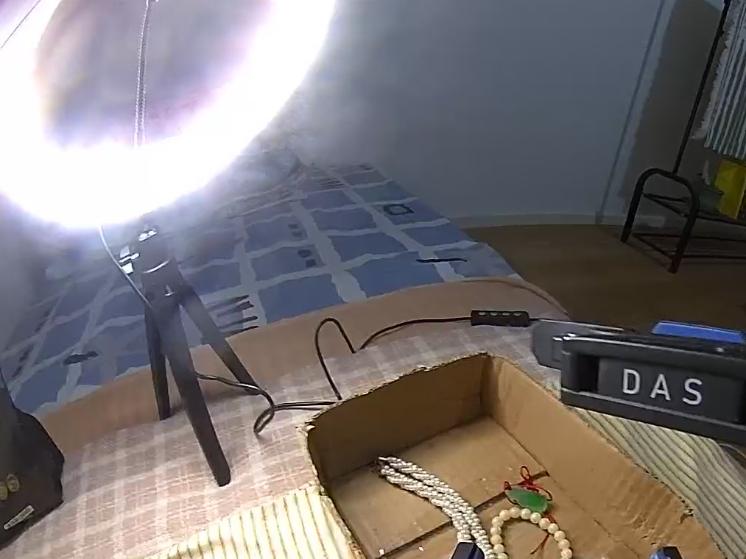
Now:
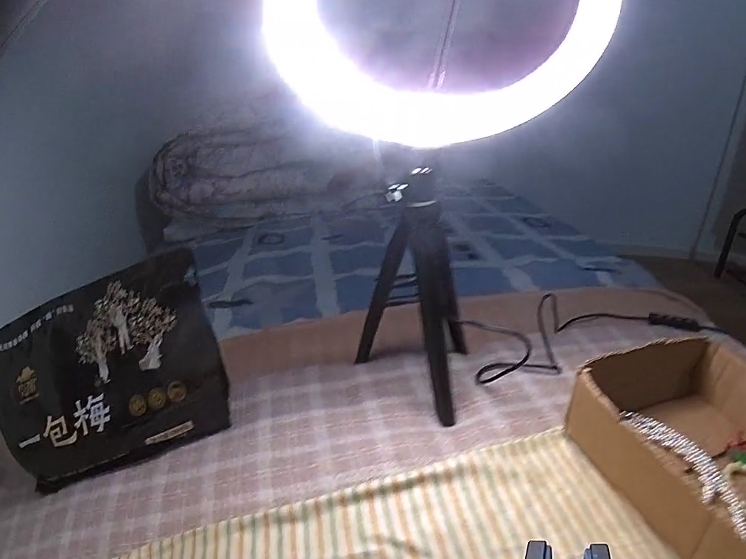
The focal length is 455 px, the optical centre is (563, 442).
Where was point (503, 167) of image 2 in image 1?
[387, 148]
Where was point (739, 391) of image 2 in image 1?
[528, 415]
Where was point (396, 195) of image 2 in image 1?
[128, 268]
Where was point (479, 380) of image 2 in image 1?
[256, 428]
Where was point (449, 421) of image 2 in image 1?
[224, 479]
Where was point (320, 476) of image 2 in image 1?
[115, 554]
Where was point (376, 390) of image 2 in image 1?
[167, 452]
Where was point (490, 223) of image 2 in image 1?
[346, 218]
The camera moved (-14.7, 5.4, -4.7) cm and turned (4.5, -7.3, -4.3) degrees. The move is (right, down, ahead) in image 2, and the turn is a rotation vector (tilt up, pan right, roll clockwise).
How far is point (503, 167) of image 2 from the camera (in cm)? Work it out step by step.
In image 1: (387, 148)
Lens distortion: too large to triangulate
Estimated depth ≈ 143.8 cm
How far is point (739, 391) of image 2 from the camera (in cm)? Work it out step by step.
In image 1: (528, 415)
Lens distortion: too large to triangulate
Estimated depth ≈ 40.5 cm
